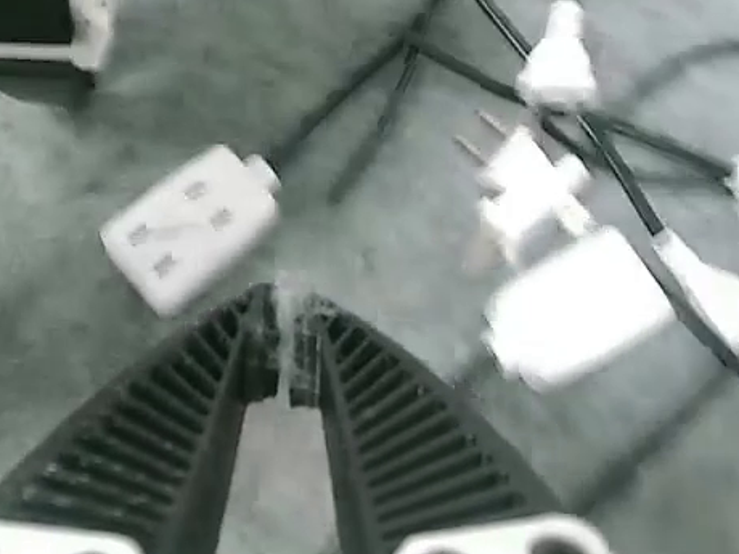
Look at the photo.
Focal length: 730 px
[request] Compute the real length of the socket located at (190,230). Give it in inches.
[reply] 2.3 in
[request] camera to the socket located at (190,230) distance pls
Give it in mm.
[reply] 236 mm
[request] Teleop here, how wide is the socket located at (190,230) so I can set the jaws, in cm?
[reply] 3.5 cm
